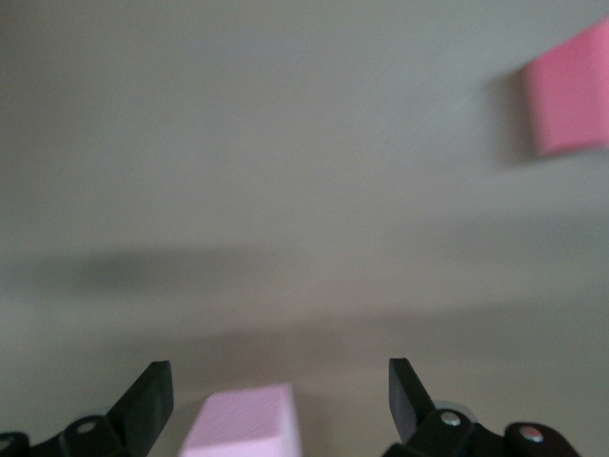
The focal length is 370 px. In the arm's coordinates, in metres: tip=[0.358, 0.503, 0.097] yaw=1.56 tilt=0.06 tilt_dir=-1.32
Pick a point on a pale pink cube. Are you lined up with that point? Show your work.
Pale pink cube: pixel (245, 421)
Going straight down, the gripper lands at: (298, 298)
Gap right in the picture ~ -0.027 m
Gap up in the picture ~ -0.057 m
Picture right, in the arm's axes = (cos(yaw), sin(yaw)) = (cos(1.56), sin(1.56)) = (0.011, 1.000)
Picture up, in the arm's axes = (-sin(yaw), cos(yaw)) = (-1.000, 0.011)
Move = gap right * picture right + gap up * picture up = -0.027 * (0.011, 1.000) + (-0.057) * (-1.000, 0.011) = (0.057, -0.028) m
Goal = tip + move = (0.358, 0.503) + (0.057, -0.028) = (0.415, 0.475) m
Distance to move = sqrt(0.057**2 + (-0.028)**2) = 0.064 m
Lined up (within 0.02 m)? 0.064 >= 0.02, so no
